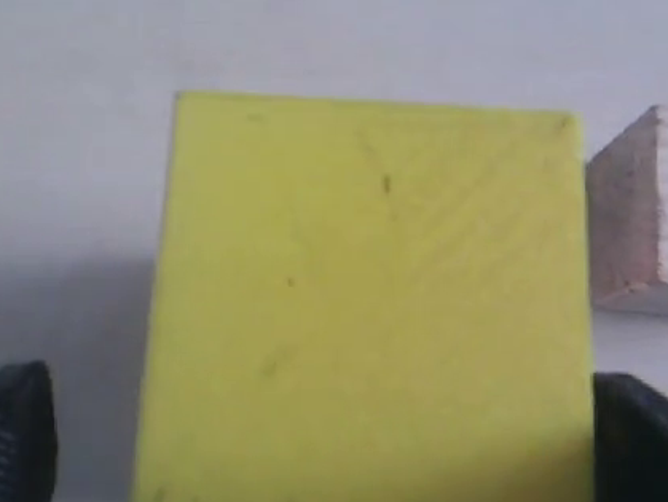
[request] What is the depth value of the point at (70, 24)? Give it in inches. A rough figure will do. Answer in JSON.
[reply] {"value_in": 10}
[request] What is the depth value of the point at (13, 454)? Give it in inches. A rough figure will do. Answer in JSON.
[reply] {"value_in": 4}
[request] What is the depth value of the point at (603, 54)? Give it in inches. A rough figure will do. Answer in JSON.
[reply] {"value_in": 11}
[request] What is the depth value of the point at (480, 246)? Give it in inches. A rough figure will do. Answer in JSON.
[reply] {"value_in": 4}
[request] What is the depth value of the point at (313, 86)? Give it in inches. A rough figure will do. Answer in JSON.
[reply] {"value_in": 10}
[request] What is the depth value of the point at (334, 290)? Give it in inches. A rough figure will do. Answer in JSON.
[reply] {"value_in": 4}
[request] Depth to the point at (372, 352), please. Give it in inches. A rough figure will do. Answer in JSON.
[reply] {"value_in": 4}
